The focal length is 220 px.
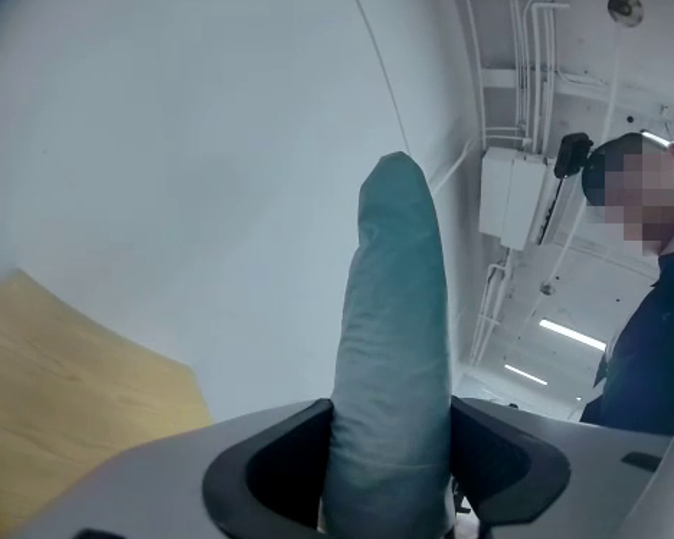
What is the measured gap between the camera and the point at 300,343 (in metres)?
0.985

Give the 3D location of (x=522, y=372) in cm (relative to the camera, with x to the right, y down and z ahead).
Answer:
(504.1, 285.3, 424.3)

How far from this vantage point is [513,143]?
1296 millimetres

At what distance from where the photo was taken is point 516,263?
6.920 ft

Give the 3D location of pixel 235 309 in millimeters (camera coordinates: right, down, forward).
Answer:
(-355, 131, 742)

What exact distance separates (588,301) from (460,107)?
345.6 centimetres

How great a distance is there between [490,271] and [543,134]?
1593 mm

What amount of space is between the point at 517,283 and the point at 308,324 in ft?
12.430

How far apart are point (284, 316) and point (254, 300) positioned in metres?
0.158

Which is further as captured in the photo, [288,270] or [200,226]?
[288,270]

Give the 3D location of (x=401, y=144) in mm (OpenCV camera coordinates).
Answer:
(312, -670, 1049)

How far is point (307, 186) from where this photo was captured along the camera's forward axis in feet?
2.625

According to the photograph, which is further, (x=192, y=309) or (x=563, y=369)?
(x=563, y=369)

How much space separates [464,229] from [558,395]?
6410 mm

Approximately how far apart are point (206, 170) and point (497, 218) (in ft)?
6.984

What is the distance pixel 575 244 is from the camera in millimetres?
1604

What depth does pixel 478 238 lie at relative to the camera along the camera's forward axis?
2.424 meters

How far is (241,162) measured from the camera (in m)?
0.628

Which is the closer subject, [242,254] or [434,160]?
[242,254]

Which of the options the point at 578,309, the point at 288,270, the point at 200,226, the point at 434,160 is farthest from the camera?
the point at 578,309

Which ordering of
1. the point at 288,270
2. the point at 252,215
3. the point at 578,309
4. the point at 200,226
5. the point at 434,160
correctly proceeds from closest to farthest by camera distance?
the point at 200,226 → the point at 252,215 → the point at 288,270 → the point at 434,160 → the point at 578,309

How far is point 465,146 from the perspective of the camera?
138.5 cm

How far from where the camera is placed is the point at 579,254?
1735mm
